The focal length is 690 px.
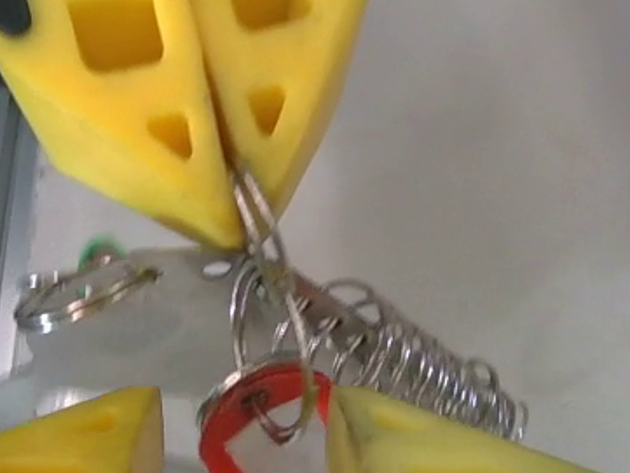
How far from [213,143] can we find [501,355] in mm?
193

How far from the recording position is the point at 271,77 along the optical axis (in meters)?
0.08

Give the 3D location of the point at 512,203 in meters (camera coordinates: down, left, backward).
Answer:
(-0.014, -0.076, -0.279)

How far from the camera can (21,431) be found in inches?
2.98

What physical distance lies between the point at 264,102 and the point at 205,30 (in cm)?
1.2

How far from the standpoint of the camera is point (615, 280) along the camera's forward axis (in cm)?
26.4

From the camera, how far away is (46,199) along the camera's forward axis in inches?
11.05

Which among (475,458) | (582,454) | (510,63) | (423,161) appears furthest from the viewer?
(510,63)

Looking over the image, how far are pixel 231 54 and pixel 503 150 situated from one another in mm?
225

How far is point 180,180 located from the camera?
3.19 inches

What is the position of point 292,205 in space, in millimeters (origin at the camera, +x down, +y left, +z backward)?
(-13, 10, -279)

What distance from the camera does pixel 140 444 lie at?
0.08m

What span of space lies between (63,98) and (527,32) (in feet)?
0.93

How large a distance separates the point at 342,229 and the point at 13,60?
0.20 metres

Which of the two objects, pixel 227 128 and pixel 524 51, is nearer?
pixel 227 128

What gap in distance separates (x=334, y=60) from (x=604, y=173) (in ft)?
0.74

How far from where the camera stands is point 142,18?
0.08 meters

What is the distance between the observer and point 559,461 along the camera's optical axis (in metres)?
0.08

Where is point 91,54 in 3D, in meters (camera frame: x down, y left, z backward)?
(-0.023, 0.029, -0.084)

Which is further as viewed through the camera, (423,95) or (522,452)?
(423,95)

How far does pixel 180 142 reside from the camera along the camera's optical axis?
0.08 metres

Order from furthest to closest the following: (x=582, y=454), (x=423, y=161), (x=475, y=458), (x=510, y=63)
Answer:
(x=510, y=63) → (x=423, y=161) → (x=582, y=454) → (x=475, y=458)

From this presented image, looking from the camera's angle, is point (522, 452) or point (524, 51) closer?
point (522, 452)
